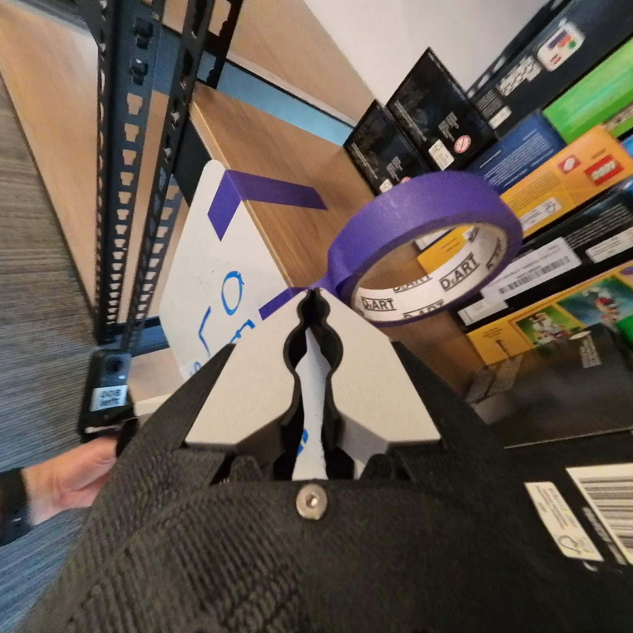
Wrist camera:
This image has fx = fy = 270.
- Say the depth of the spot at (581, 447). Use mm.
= 96
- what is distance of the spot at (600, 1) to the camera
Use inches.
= 10.5
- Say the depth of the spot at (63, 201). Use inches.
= 26.2
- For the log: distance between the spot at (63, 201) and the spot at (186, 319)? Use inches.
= 28.1
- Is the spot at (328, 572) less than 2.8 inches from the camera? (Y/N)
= Y
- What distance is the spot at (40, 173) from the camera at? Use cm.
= 68.0
